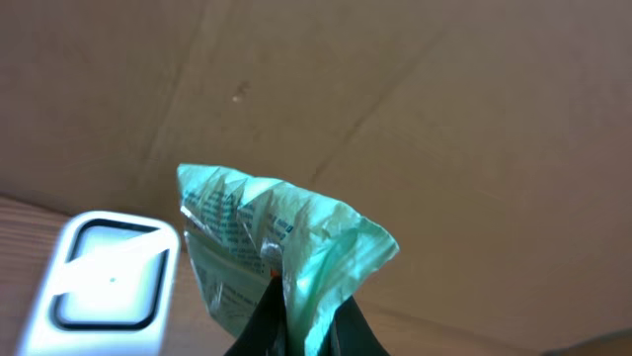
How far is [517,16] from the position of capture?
0.694 feet

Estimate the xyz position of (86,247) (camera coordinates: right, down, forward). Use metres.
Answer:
(-0.177, 0.055, 0.247)

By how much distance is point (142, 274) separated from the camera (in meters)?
0.26

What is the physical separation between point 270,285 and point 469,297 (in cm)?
47.2

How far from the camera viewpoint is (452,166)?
29.8 cm

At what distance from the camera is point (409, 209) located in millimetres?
337

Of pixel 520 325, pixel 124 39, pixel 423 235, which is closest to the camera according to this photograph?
pixel 124 39

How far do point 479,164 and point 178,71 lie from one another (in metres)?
0.27

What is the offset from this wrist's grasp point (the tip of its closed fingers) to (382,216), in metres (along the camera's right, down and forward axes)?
(0.075, 0.008, 0.250)

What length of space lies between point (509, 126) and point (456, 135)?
0.04m

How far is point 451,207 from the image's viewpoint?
0.34 m

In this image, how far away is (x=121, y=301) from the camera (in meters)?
0.25

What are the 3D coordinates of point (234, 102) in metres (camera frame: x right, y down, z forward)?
(-0.062, -0.059, 0.254)

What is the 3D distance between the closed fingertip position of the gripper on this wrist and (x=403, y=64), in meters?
0.19

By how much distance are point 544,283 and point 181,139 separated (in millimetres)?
500

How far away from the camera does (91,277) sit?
0.24 meters

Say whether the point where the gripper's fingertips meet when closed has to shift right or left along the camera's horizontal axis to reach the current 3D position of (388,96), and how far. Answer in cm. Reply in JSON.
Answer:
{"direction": "right", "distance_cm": 5.9}

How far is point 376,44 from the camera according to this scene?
0.22m

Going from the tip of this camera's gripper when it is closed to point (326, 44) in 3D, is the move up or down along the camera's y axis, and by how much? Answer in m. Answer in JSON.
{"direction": "up", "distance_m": 0.127}

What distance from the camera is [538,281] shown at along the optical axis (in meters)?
0.44

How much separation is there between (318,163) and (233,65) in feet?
0.37

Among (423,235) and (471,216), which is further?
(423,235)

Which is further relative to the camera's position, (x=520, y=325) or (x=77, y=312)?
(x=520, y=325)

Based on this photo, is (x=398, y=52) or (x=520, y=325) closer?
(x=398, y=52)

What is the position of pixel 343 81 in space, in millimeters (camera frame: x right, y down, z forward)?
(23, -72, 242)

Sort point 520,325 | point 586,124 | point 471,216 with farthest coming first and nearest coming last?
point 520,325
point 471,216
point 586,124

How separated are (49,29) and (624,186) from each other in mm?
513
